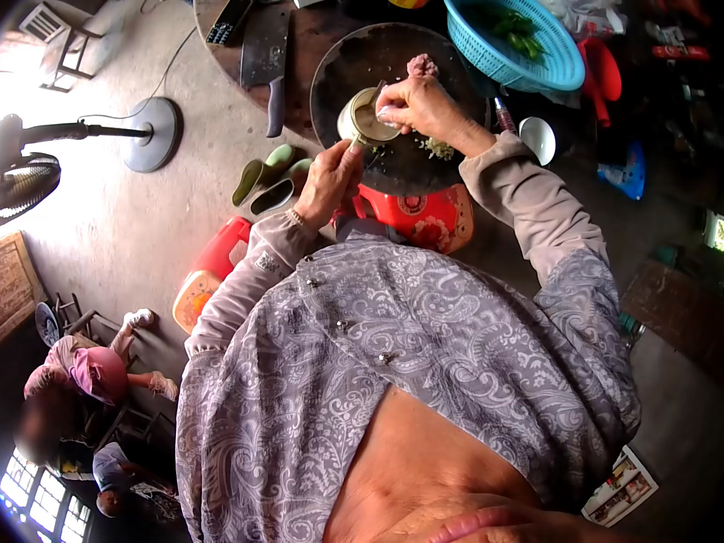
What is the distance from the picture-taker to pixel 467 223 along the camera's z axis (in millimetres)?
872

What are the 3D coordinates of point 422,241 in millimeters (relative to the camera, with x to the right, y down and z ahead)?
(195, -95, 878)

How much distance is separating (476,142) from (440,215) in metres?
0.600

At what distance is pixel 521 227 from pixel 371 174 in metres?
0.300

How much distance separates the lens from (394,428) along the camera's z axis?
15.9 centimetres

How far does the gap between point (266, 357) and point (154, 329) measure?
1541mm

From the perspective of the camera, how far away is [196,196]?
110.5 cm

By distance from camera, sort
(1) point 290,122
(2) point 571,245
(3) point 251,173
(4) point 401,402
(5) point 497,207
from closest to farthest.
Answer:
(4) point 401,402 → (2) point 571,245 → (5) point 497,207 → (1) point 290,122 → (3) point 251,173

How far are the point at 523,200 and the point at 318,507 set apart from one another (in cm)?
34.8

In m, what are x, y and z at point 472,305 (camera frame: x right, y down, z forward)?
(0.093, 0.029, 0.222)

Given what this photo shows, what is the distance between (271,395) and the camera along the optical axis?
0.618 feet

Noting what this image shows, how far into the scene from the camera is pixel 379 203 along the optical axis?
88.2 centimetres

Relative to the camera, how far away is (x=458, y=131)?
0.272 metres

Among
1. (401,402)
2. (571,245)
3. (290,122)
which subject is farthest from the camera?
(290,122)

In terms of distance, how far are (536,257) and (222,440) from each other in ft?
1.207

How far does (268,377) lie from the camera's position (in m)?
0.199

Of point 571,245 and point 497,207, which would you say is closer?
point 571,245

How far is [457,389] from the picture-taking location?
0.575ft

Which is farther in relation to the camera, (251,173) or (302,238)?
(251,173)

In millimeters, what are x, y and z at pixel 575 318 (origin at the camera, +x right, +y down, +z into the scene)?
(196, 44, 199)

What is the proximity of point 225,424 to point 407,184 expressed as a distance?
49.8 cm

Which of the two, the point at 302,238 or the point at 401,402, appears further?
the point at 302,238

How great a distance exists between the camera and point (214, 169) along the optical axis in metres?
1.088
